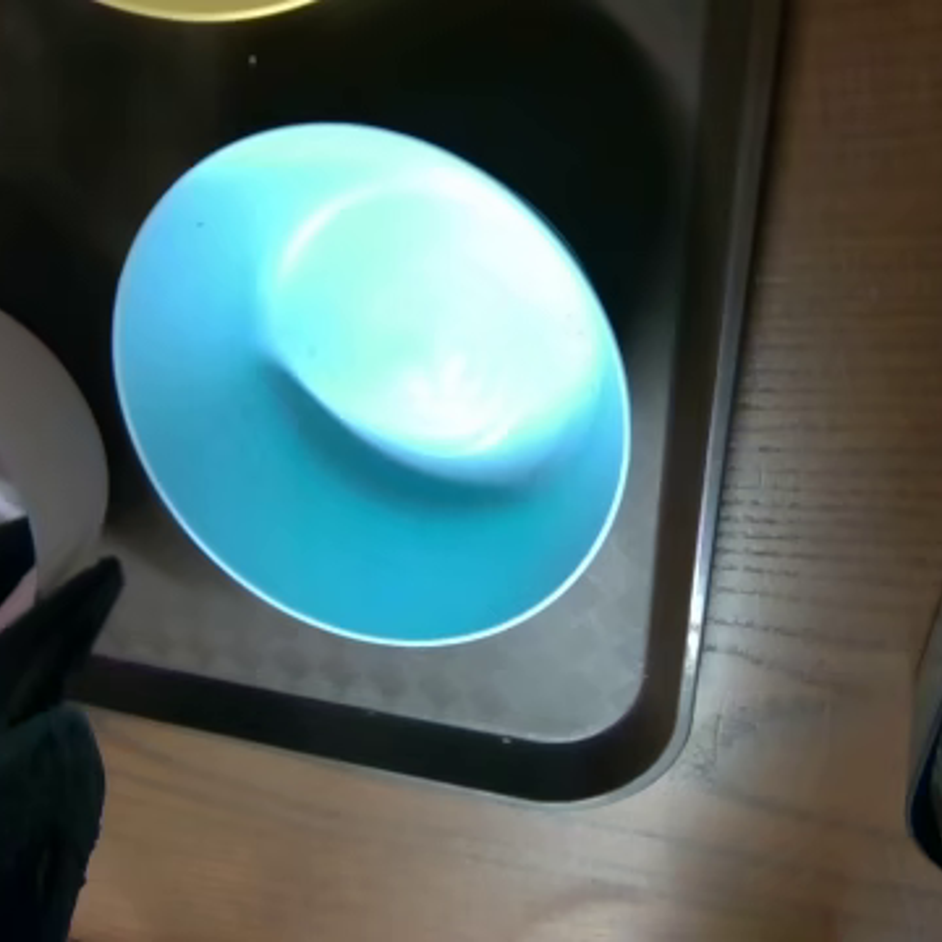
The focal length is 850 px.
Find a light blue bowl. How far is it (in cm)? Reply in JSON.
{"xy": [412, 545], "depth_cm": 22.9}
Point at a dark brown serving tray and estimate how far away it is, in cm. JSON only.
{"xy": [51, 103], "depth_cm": 22.2}
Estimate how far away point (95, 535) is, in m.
0.269
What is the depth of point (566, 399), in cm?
21.5
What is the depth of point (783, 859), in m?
0.270
